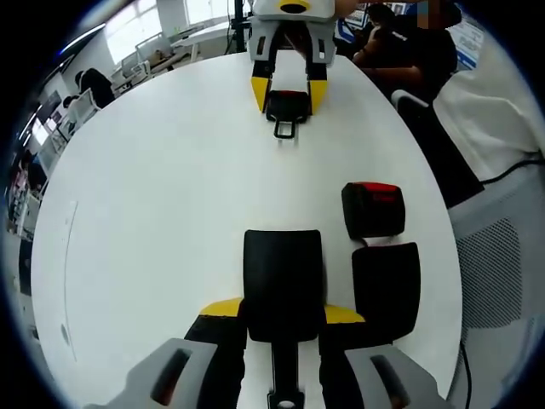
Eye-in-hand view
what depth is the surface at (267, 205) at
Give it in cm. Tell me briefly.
The distance between the lens and the surface at (267, 205) is 16 cm.
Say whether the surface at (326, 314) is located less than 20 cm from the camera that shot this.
yes
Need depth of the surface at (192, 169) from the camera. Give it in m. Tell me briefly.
The z-distance from the camera to the surface at (192, 169) is 0.17 m.
